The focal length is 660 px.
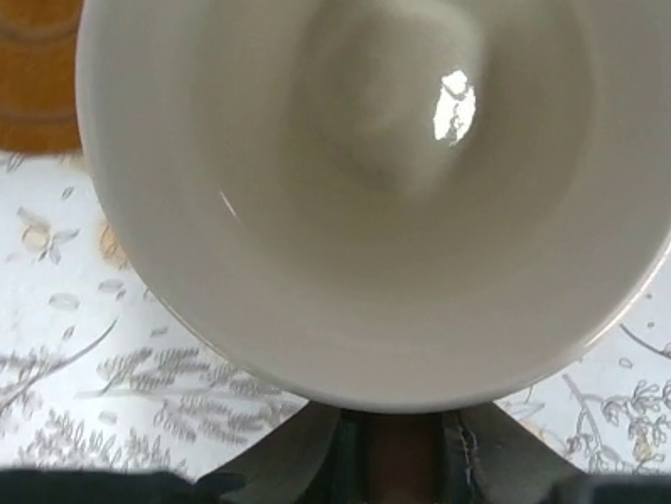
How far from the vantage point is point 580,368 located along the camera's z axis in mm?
267

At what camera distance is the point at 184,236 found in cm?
9.4

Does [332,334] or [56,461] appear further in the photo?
[56,461]

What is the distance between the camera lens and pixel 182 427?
24.9cm

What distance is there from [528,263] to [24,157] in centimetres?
19.0

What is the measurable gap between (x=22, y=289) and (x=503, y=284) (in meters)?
0.191

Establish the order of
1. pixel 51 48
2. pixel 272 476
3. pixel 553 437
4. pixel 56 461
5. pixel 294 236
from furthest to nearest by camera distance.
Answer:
pixel 553 437
pixel 56 461
pixel 51 48
pixel 294 236
pixel 272 476

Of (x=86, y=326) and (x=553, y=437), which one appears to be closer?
(x=86, y=326)

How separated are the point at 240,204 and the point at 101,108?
0.081 ft

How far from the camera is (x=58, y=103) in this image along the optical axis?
221 mm

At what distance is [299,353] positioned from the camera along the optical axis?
9.2cm

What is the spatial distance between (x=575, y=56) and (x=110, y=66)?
65 millimetres

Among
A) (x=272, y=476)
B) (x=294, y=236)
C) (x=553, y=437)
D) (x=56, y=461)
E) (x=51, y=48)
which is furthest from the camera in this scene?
(x=553, y=437)

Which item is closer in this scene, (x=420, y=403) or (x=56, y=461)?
(x=420, y=403)

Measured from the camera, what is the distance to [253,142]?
0.358 ft

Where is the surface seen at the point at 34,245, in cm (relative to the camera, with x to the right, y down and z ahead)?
(-10.1, -0.2, 23.5)

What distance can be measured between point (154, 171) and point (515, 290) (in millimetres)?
53

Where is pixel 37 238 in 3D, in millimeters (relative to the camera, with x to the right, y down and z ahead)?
(-100, -4, 235)

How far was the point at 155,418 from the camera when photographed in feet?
0.811

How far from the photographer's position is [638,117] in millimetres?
90

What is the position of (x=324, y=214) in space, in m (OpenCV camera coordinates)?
(-0.002, -0.006, 0.112)

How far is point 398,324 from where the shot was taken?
9.6 cm

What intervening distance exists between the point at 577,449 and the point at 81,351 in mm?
202
